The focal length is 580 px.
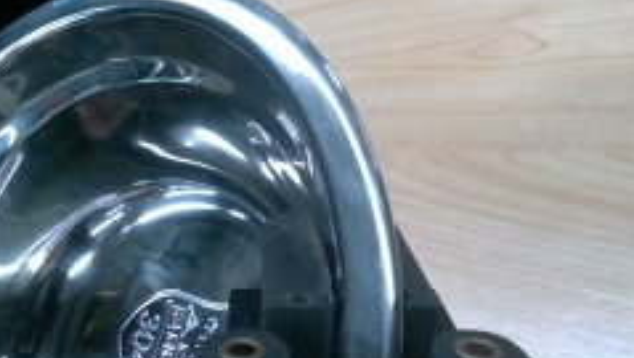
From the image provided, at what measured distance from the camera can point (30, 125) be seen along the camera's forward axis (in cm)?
17.4

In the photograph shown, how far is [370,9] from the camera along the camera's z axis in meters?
0.312

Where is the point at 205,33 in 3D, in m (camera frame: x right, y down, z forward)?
(-0.024, -0.031, 0.123)

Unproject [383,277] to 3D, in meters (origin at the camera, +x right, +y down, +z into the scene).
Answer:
(0.009, 0.014, 0.080)

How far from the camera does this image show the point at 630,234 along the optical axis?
17.3 centimetres

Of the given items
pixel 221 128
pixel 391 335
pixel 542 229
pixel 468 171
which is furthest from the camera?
pixel 468 171

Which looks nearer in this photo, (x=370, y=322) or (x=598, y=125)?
(x=370, y=322)

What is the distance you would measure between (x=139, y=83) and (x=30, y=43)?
3.1 centimetres

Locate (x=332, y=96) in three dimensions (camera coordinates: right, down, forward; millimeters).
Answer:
(2, -13, 93)

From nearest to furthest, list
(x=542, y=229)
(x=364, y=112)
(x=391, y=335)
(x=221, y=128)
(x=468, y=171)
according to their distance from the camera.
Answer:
1. (x=391, y=335)
2. (x=221, y=128)
3. (x=542, y=229)
4. (x=468, y=171)
5. (x=364, y=112)

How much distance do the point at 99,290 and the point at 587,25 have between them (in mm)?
199

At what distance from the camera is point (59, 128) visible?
174mm

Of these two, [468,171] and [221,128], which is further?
[468,171]

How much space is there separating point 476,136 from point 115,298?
0.143 m

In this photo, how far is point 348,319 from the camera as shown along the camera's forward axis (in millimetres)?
79

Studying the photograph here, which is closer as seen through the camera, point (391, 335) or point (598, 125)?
point (391, 335)

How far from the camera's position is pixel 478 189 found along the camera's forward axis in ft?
0.689

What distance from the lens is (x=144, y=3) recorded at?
130 millimetres

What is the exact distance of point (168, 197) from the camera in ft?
0.581

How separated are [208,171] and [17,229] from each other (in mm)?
68

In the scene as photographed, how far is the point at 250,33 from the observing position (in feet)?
0.345

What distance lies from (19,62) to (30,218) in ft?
0.165

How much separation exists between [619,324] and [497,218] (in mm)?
52
